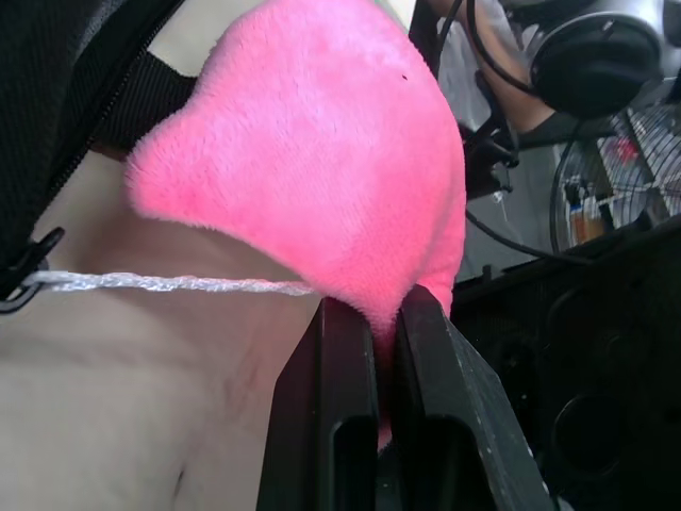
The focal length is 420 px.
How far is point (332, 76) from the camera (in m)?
0.08
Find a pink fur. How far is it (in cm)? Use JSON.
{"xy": [313, 148], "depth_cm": 7.7}
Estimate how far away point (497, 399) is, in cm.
6.5
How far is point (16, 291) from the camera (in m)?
0.07
